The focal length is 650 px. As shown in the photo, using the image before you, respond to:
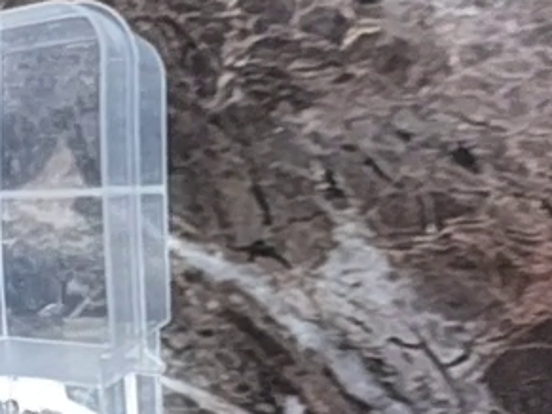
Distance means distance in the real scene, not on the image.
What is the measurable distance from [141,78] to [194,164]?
1.7cm

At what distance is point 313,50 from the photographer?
0.099 m

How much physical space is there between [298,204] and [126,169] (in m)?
0.028

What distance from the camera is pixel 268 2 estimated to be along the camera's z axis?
0.100m

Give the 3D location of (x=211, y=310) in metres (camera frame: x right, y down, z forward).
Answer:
(-0.010, 0.016, 0.101)

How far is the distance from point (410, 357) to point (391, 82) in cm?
4.2

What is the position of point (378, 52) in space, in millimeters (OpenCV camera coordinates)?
(16, -24, 98)

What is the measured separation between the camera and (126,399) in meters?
0.100

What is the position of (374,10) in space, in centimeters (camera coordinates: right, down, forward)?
(1.6, -3.1, 9.8)

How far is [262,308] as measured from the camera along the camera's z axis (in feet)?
0.329

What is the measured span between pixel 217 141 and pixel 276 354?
34mm

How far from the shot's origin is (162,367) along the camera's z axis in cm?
10.3

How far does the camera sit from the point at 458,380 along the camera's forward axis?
0.312 feet

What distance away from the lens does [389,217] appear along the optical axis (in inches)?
3.83

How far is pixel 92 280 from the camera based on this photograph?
104mm

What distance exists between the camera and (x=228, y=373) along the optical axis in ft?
0.331

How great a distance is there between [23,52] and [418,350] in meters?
0.082

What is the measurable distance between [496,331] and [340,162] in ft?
0.115
